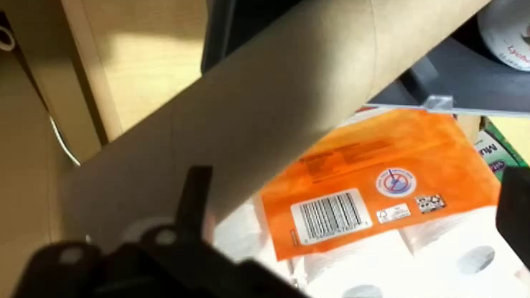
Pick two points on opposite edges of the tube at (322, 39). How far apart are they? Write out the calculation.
Actual size ≈ 4.4 cm
Edges: (297, 5), (367, 100)
Size in pixels = √((367 − 297)² + (100 − 5)²) = 118 px
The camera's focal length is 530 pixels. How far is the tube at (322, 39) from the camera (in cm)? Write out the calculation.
Distance from the camera = focal length × actual size ÷ size in pixels = 530 × 4.4 ÷ 118 = 19.8 cm
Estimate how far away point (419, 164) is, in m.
0.490
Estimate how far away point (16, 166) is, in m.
0.745
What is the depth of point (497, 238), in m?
0.454
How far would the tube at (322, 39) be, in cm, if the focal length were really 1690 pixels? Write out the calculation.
Distance from the camera = focal length × actual size ÷ size in pixels = 1690 × 4.4 ÷ 118 = 63.0 cm
